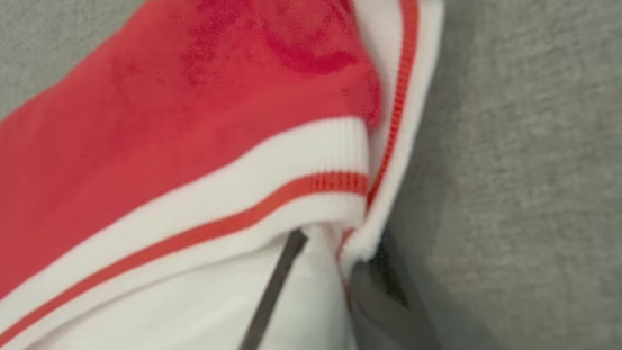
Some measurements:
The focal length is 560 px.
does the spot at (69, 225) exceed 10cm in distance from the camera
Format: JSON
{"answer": true}
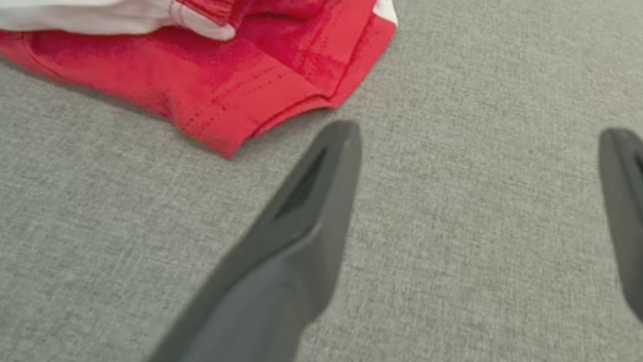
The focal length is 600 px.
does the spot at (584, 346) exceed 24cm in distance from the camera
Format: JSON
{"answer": false}
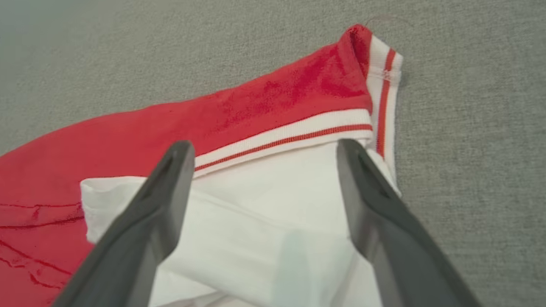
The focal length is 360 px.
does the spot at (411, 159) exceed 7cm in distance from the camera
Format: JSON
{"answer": true}
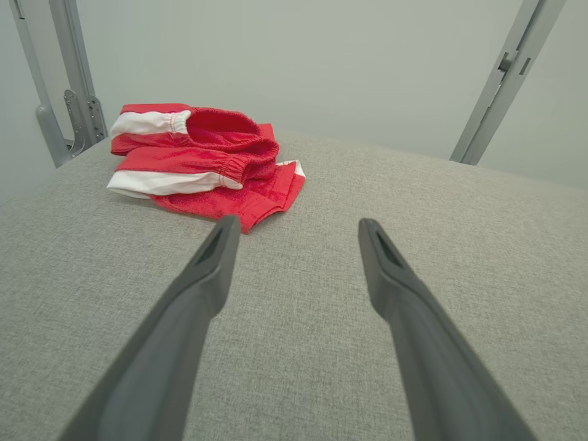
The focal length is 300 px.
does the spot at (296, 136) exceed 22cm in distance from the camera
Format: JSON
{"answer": true}
